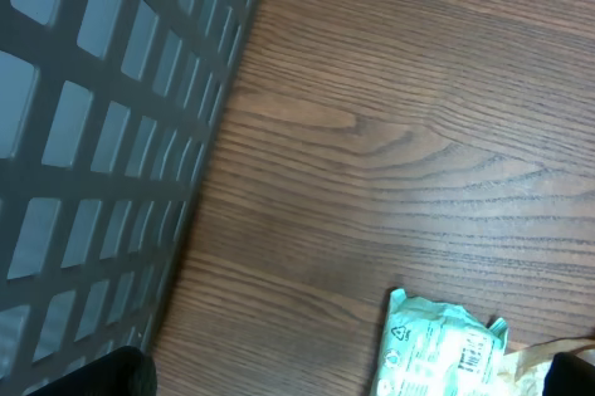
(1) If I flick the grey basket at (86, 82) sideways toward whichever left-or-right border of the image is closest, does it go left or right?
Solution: Left.
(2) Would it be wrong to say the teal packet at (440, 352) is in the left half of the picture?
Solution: Yes.
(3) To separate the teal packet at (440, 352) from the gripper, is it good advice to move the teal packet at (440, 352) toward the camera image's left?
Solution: No.
